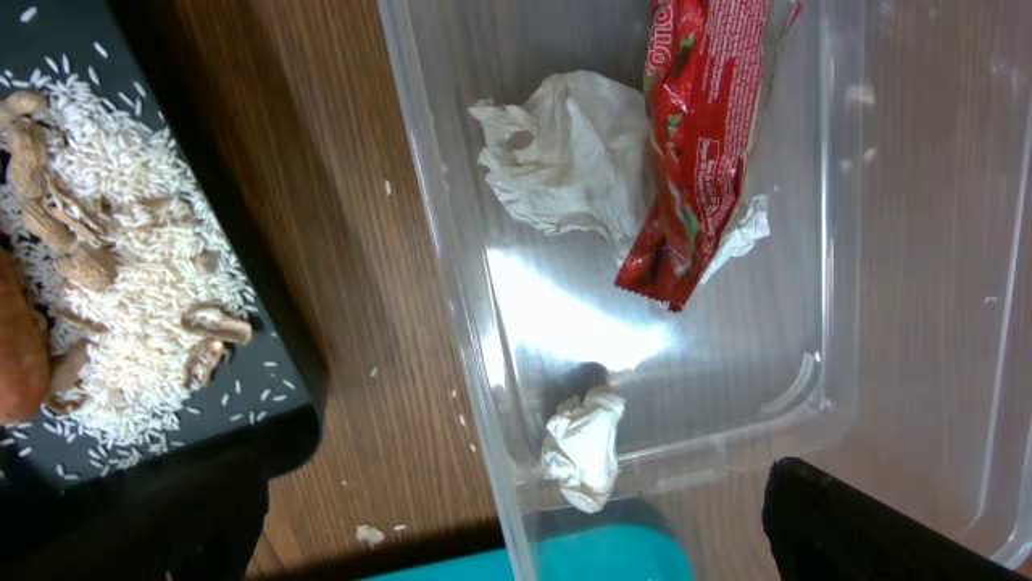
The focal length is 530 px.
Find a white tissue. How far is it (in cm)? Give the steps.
Location: (578, 451)
Edges: (575, 506), (586, 395)
Span in pixels = sqrt((586 - 575)^2 + (506 - 395)^2) = 112 px
True span: about 5.4 cm
Depth = focal length * true span / span in pixels = 530 * 5.4 / 112 = 25.6 cm
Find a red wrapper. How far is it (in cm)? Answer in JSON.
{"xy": [703, 66], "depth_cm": 18.2}
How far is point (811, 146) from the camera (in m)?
0.243
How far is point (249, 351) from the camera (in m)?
0.244
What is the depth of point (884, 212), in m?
0.258
